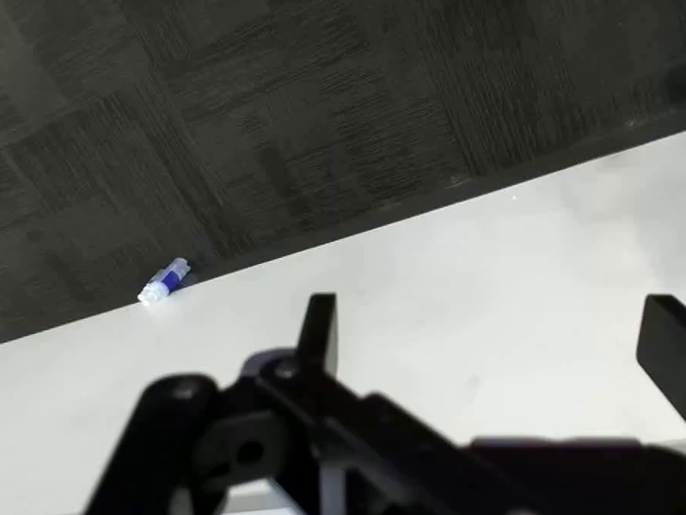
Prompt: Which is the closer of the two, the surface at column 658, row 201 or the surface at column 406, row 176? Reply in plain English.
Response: It's the surface at column 658, row 201.

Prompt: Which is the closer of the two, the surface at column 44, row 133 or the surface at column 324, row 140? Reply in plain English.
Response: It's the surface at column 324, row 140.

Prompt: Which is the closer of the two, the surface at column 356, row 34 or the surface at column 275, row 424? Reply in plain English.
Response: It's the surface at column 275, row 424.

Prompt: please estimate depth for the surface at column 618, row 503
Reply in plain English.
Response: The surface at column 618, row 503 sits about 0.3 ft away.

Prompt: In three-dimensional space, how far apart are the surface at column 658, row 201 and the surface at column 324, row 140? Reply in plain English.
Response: I get 2.5 ft.

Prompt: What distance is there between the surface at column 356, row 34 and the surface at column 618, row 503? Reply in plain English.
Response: Approximately 4.0 ft.

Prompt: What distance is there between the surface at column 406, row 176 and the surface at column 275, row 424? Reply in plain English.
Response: Straight line: 4.2 ft.

